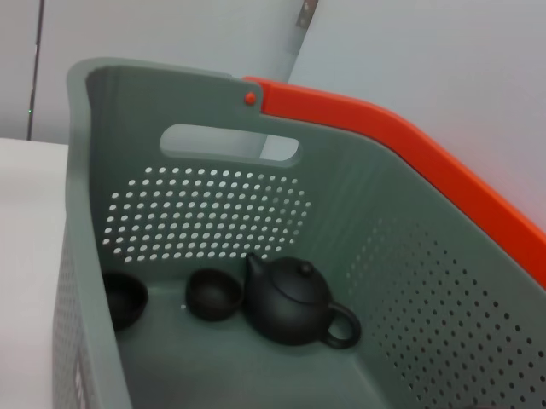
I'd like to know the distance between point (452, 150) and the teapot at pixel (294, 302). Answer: approximately 16.9 centimeters
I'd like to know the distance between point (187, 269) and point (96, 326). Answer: approximately 23.2 centimeters
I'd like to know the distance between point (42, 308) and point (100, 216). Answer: approximately 8.6 centimeters
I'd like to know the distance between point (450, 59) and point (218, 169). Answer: approximately 20.0 centimeters
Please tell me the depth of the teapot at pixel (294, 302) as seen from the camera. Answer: approximately 40.4 centimeters
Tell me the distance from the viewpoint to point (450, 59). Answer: approximately 40.7 centimeters
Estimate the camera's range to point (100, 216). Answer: approximately 35.9 centimeters
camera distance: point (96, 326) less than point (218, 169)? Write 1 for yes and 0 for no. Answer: 1
